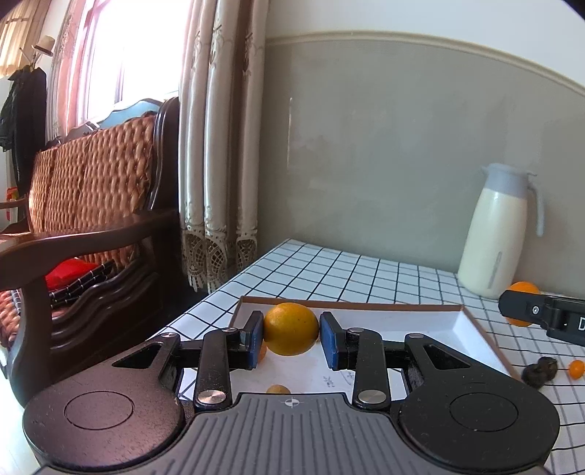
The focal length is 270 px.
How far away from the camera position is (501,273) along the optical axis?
0.422m

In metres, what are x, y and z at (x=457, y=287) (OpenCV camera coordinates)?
(0.345, 0.072, 0.495)

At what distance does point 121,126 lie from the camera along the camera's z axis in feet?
2.276

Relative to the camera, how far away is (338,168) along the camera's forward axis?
2.025ft

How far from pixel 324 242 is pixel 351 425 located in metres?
0.639

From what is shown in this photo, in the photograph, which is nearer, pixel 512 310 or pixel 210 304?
pixel 512 310

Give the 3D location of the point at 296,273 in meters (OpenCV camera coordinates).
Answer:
(0.007, 0.039, 0.526)

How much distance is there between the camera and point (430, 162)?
52.9 centimetres

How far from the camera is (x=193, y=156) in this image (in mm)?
579

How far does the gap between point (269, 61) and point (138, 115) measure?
1.479ft

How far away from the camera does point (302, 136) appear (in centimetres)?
62.5

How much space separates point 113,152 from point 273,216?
58.0cm

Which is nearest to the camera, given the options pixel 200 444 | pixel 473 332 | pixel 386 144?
pixel 200 444

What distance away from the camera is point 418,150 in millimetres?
533

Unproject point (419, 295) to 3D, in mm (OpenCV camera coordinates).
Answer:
(235, 79, 467)

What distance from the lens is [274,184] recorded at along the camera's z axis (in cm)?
69.0

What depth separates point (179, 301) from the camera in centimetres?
74.4

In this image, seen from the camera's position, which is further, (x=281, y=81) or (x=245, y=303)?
(x=281, y=81)

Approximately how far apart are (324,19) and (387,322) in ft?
2.321

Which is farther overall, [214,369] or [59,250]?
[59,250]

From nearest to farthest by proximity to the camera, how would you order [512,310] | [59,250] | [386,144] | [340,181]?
[512,310], [59,250], [386,144], [340,181]

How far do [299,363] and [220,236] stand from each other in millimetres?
420

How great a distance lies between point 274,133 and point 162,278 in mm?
492
